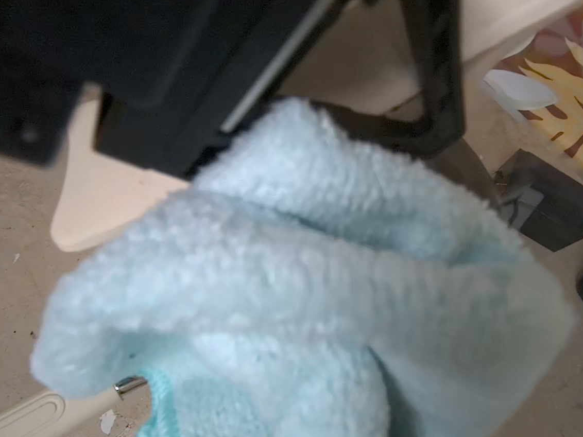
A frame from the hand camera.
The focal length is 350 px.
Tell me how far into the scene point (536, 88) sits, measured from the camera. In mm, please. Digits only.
470
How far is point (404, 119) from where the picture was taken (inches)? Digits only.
3.7
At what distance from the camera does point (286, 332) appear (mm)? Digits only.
60
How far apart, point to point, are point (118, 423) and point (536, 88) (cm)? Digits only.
62.6
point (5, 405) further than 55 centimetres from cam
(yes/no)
No
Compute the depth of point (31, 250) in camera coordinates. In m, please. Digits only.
0.359
